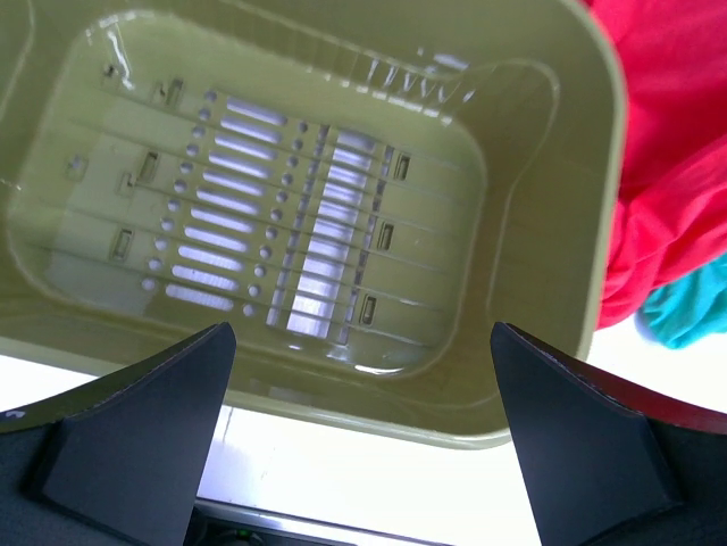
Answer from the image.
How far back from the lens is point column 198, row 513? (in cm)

I'd say 33.5 centimeters.

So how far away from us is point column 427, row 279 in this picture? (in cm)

Depth: 38.2 centimeters.

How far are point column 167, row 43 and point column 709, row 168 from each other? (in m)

It comes to 0.434 meters.

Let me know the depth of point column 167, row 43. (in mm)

It's about 351 millimeters away.

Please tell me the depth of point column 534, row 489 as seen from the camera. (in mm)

Roughly 114 millimeters from the viewpoint.

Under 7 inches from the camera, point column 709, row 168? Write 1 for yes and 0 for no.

0

